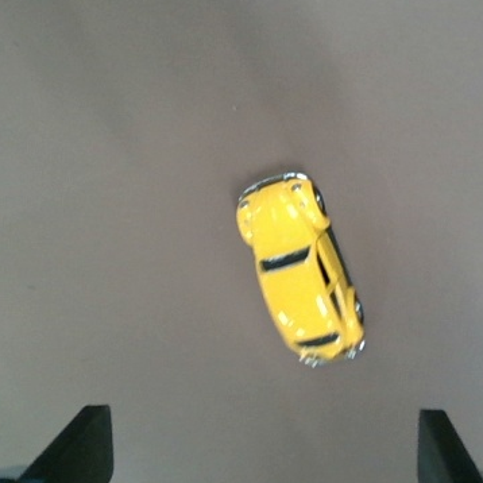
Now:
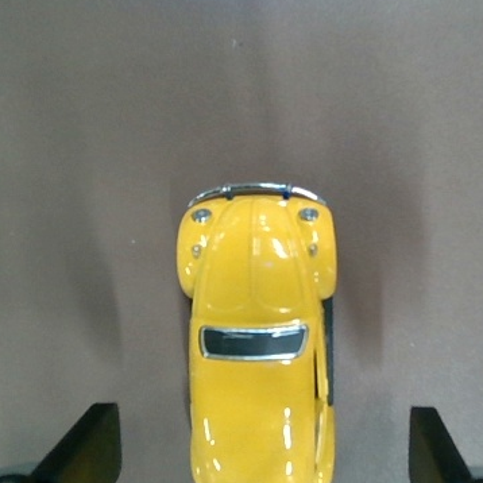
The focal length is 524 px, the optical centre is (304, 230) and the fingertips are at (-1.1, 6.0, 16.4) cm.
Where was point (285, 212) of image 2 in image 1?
[285, 189]
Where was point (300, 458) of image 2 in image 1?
[330, 314]
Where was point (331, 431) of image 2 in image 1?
[349, 298]
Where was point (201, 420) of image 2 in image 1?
[274, 305]
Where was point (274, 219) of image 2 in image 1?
[280, 195]
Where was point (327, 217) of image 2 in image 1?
[306, 185]
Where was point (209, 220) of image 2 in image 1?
[249, 205]
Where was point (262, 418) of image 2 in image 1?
[302, 297]
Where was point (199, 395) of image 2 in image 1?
[269, 293]
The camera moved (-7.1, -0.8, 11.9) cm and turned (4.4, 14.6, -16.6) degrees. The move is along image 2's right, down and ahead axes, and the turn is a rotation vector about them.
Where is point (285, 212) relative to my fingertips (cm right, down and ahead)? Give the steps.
Same point in image 1: (285, 189)
Lens distortion: small
With the camera's turn undone = (285, 189) rotated by (-4.4, -14.6, 16.6) degrees = (157, 204)
Disparity in x = 157 - 285 = -128 px
Pixels from centre = 157 - 304 = -147 px
Depth = (focal length * move right - pixels from centre * move ahead) / disparity = (524 * (-7.1) - (-147) * 11.9) / (-128) = (-3720.4 - (-1749.3)) / (-128) = -1971.1 / (-128) = 15.4 cm
Right of the camera = (x - centre x) * depth / focal length = (285 - 304) * 15.4 / 524 = -0.6 cm
Down from the camera = (y - centre y) * depth / focal length = (212 - 230) * 15.4 / 524 = -0.5 cm
Offset = (right, down, depth) - fingertips = (-0.6, -0.5, 15.4) - (-1.1, 6.0, 16.4) = (0.5, -6.5, -1.0) cm
Between the fingers? no
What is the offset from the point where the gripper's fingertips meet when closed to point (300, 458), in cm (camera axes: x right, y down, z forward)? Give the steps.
Same point in image 1: (330, 314)
Lens distortion: small
With the camera's turn undone = (330, 314) rotated by (-4.4, -14.6, 16.6) degrees = (164, 343)
Disparity in x = 164 - 300 = -136 px
Pixels from centre = 164 - 304 = -140 px
Depth = (focal length * move right - pixels from centre * move ahead) / disparity = (524 * (-7.1) - (-140) * 11.9) / (-136) = (-3720.4 - (-1666)) / (-136) = -2054.4 / (-136) = 15.1 cm
Right of the camera = (x - centre x) * depth / focal length = (300 - 304) * 15.1 / 524 = -0.1 cm
Down from the camera = (y - centre y) * depth / focal length = (458 - 230) * 15.1 / 524 = 6.6 cm
Offset = (right, down, depth) - fingertips = (-0.1, 6.6, 15.1) - (-1.1, 6.0, 16.4) = (1.0, 0.6, -1.3) cm
Between the fingers? yes
